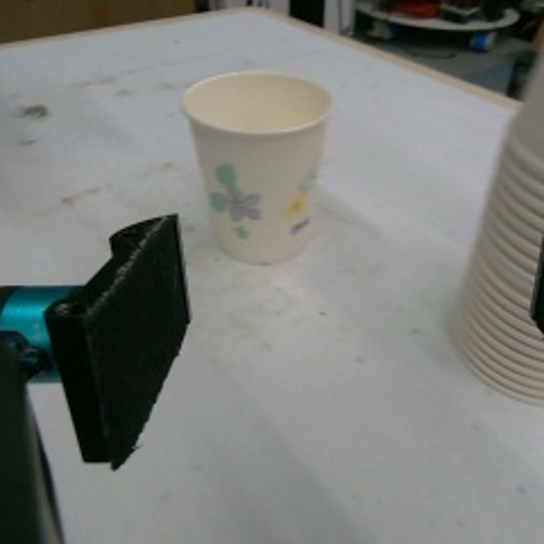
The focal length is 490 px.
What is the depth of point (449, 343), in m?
0.23
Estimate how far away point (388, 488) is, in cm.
17.6
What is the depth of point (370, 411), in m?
0.20
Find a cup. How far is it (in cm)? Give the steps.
Location: (257, 112)
Edges: (257, 73), (257, 261)
Span in the image = 261 - 73 = 188 px
True span ≈ 9.9 cm
Depth = focal length × true span / span in the image = 490 × 9.9 / 188 = 25.8 cm
